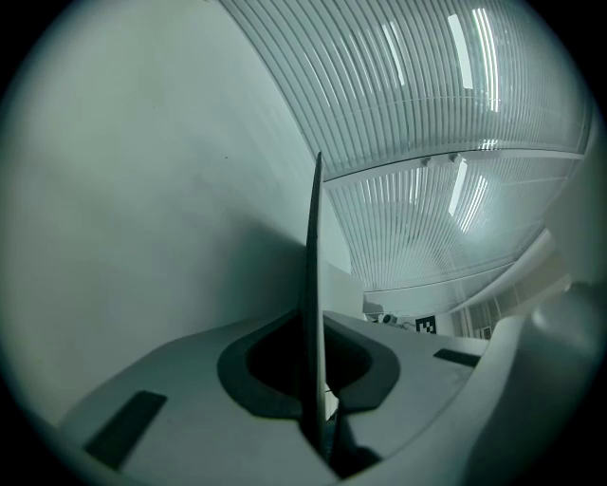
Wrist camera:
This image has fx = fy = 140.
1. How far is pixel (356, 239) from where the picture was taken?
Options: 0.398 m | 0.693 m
0.693 m
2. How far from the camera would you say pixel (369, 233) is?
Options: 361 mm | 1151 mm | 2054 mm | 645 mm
645 mm
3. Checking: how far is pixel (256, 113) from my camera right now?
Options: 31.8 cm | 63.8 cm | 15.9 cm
15.9 cm
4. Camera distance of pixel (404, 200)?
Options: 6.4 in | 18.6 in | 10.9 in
18.6 in
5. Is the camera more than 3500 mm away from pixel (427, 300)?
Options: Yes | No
No
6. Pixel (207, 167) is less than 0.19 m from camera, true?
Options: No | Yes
Yes
